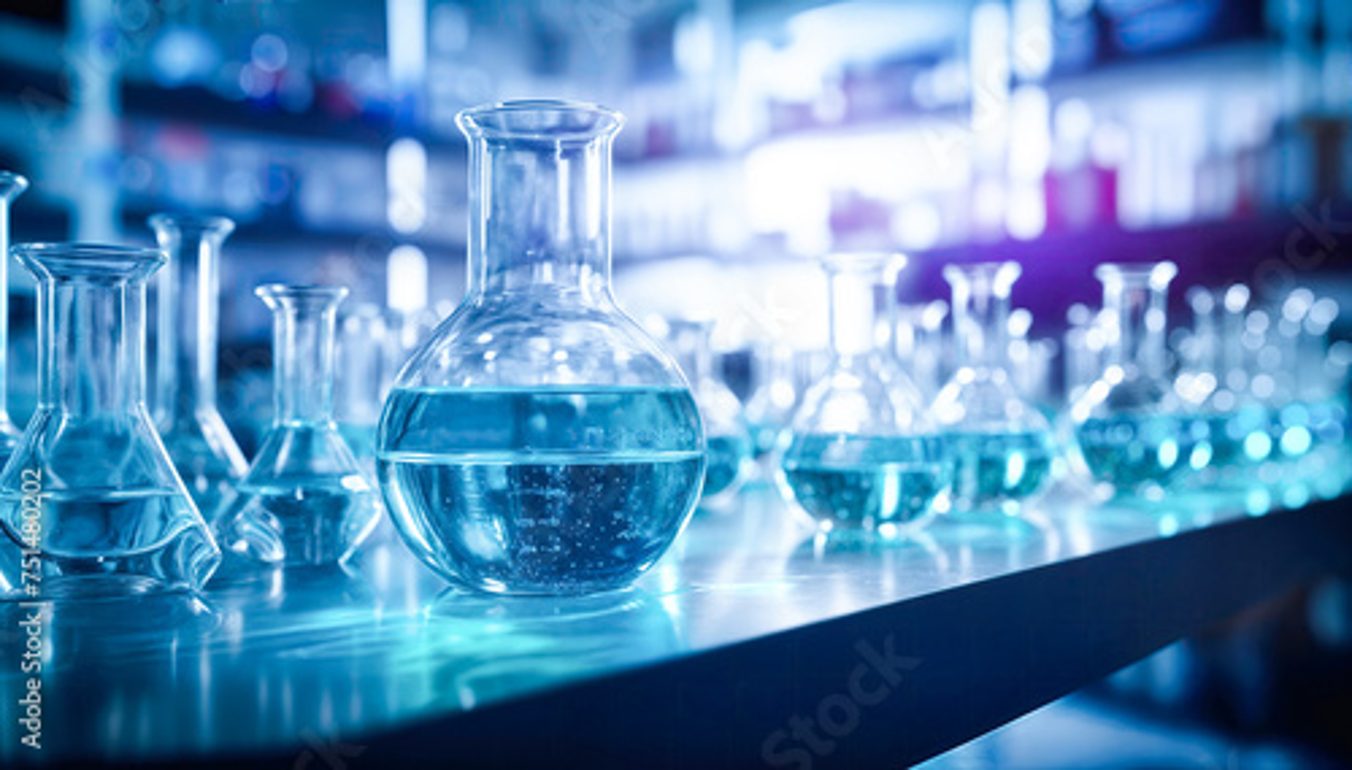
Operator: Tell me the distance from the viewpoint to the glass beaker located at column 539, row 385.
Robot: about 58.8 centimetres
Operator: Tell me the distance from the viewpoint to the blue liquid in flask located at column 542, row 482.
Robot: about 56.7 centimetres
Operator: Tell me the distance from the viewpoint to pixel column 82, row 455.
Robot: about 58.2 centimetres
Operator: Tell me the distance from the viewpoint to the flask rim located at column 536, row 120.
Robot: about 61.6 centimetres
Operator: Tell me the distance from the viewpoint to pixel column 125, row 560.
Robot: about 58.0 centimetres
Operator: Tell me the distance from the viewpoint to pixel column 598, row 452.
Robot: about 57.7 centimetres
